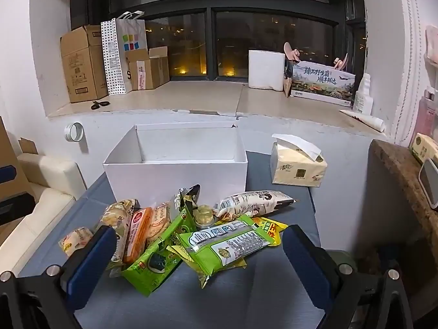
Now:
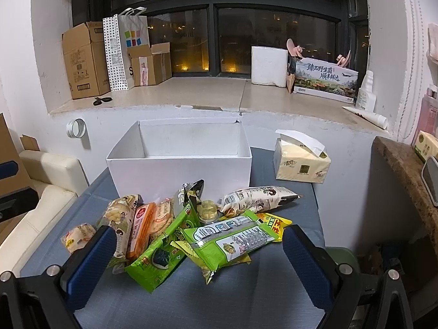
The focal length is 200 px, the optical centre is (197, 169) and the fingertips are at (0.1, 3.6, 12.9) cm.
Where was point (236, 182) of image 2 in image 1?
[232, 187]
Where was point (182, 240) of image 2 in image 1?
[178, 245]
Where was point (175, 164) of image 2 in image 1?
[172, 169]
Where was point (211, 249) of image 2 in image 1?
[206, 254]
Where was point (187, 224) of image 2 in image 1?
[183, 228]
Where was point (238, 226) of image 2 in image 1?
[233, 230]
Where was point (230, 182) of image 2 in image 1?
[226, 186]
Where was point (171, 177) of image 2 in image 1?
[167, 181]
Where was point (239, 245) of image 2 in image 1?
[234, 249]
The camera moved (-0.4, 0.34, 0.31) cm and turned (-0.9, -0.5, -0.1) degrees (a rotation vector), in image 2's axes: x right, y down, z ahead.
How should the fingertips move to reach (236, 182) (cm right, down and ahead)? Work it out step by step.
Same point in image 1: (232, 187)
Lens distortion: small
Corrected for the turn = (232, 187) rotated by (0.9, 0.5, 0.1) degrees = (234, 184)
Shift in x = 234 − 236 = -2 px, too small to triangulate
Depth ≈ 38.0 cm
Right of the camera = (x − centre x) × depth / focal length = (236 − 197) × 38.0 / 200 = 7.4 cm
Down from the camera = (y − centre y) × depth / focal length = (182 − 169) × 38.0 / 200 = 2.5 cm
From the fingertips = (right, down, depth) − fingertips = (7.4, 2.5, 38.0) − (0.1, 3.6, 12.9) = (7.3, -1.1, 25.1) cm
If I closed now, would that point be between the fingertips? no
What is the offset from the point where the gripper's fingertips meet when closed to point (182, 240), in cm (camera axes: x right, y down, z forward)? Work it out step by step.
Same point in image 1: (178, 245)
Lens distortion: small
Corrected for the turn = (178, 245) rotated by (0.9, 0.5, 0.1) degrees = (180, 241)
Shift in x = 180 − 182 = -2 px, too small to triangulate
Depth ≈ 28.9 cm
Right of the camera ≈ -2.3 cm
Down from the camera ≈ 10.8 cm
From the fingertips = (right, down, depth) − fingertips = (-2.3, 10.8, 28.9) − (0.1, 3.6, 12.9) = (-2.4, 7.2, 16.0) cm
If I closed now, would that point be between the fingertips? no
